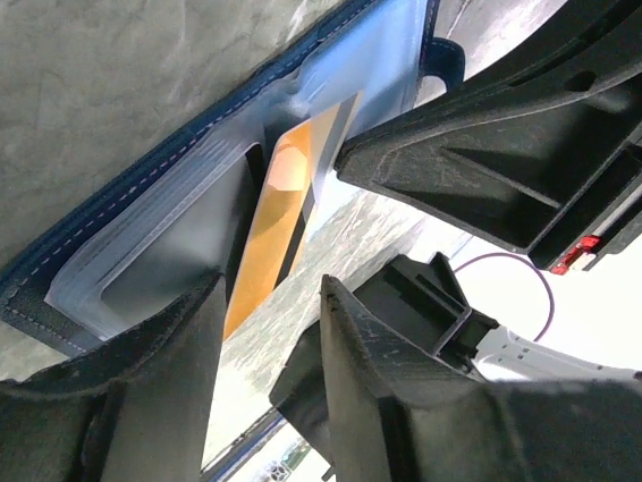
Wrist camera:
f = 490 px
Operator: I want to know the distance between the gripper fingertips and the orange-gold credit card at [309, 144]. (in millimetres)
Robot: 44 mm
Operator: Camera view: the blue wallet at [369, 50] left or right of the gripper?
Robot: Right
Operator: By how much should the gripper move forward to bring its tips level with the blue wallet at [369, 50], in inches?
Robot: 2.0 in
